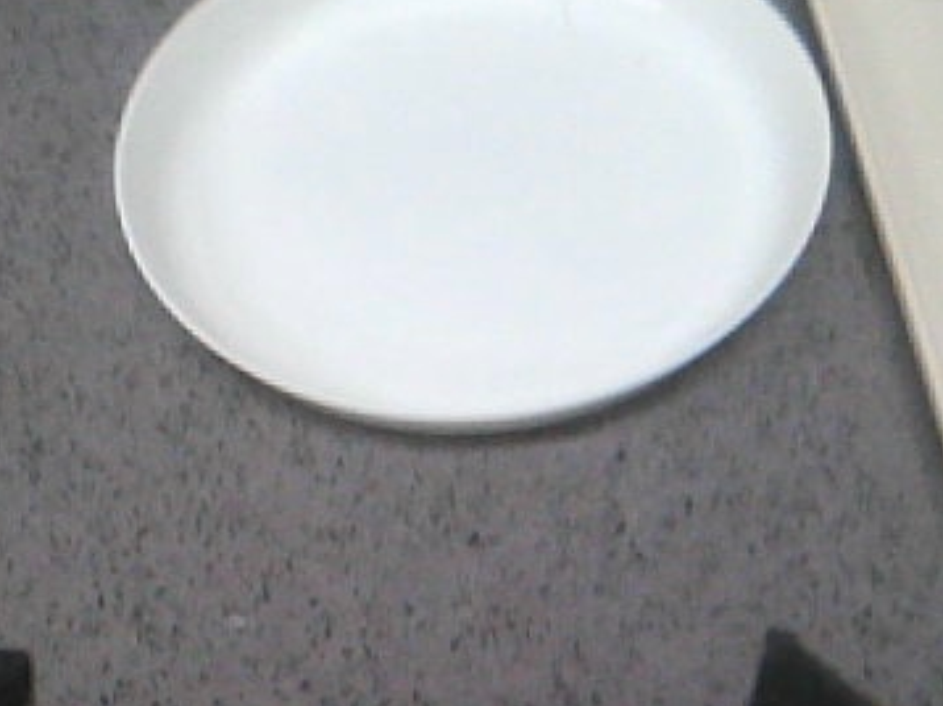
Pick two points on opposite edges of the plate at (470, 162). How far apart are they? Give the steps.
Actual size ≈ 18.0 cm
Edge pixels: (117, 165), (828, 165)
Size in pixels = 828 - 117 = 711 px
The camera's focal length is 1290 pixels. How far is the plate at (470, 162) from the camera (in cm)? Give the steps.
Depth = focal length × actual size / size in pixels = 1290 × 18.0 / 711 = 32.7 cm
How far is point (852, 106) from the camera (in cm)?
33.7
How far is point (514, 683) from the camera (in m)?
0.274
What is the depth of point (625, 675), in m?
0.273
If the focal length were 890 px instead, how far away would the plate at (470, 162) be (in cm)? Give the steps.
Depth = focal length × actual size / size in pixels = 890 × 18.0 / 711 = 22.5 cm
